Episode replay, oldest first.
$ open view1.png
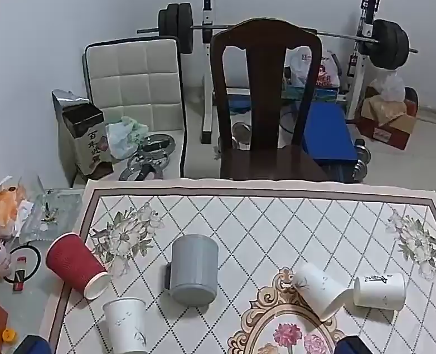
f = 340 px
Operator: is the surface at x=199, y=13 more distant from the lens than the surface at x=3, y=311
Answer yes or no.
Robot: Yes.
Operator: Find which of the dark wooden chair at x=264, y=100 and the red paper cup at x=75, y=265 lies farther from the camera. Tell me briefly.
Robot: The dark wooden chair is farther.
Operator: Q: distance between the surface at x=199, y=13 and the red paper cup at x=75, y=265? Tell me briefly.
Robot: Just about 1993 millimetres.
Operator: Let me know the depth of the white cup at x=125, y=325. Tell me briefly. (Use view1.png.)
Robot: It's roughly 478 millimetres from the lens.
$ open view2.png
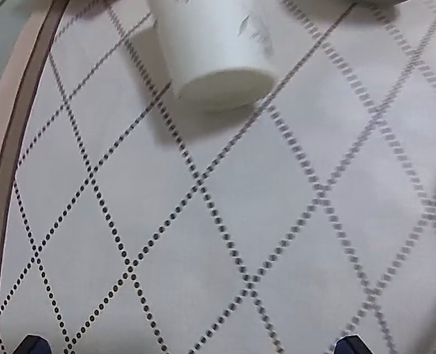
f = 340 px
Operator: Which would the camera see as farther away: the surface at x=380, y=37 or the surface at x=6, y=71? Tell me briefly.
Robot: The surface at x=6, y=71 is deeper.
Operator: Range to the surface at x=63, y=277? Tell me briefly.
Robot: Close to 188 millimetres.
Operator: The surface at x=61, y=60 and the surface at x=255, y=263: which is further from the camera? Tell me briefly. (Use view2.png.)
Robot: Farther: the surface at x=61, y=60
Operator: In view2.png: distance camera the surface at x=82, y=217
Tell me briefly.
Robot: It's 197 millimetres away.
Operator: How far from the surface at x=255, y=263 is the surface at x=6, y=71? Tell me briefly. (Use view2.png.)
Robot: I get 252 millimetres.
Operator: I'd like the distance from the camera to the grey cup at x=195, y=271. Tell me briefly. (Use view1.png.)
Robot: Its depth is about 538 millimetres.
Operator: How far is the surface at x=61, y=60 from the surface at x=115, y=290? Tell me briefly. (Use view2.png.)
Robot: Roughly 179 millimetres in a straight line.
